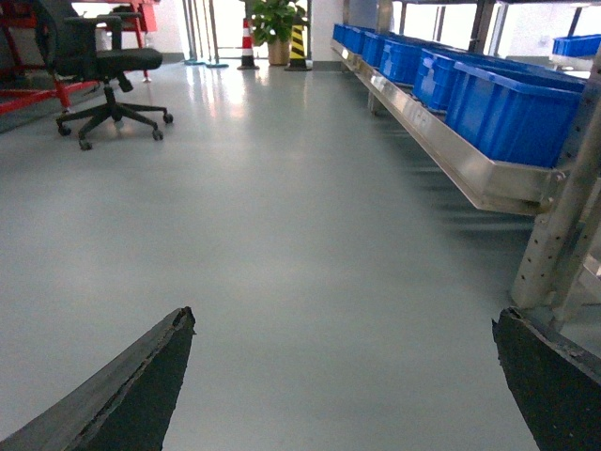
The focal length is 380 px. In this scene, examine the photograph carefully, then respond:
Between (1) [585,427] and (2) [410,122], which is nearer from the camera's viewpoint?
(1) [585,427]

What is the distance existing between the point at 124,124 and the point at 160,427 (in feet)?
8.784

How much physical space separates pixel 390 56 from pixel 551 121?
1.035 metres

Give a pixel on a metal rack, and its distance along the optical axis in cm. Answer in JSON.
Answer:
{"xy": [451, 155], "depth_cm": 96.4}

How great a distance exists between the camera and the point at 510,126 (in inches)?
31.14

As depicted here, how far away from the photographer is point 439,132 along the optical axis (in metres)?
1.044

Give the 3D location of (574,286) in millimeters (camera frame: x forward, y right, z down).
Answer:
(812, 581, 113)

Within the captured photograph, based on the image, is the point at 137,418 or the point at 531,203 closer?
the point at 137,418

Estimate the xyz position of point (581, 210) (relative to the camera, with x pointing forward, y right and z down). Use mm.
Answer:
(763, 561, -48)

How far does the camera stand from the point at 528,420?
0.088 metres

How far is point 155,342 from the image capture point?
0.277 feet

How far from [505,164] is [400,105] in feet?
2.307

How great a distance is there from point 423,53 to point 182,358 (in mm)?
1510

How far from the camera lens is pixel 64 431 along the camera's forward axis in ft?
0.207

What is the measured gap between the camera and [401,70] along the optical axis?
156.5 cm

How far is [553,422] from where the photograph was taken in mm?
79

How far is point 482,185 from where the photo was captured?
32.00 inches

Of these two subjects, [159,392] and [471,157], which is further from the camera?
[471,157]
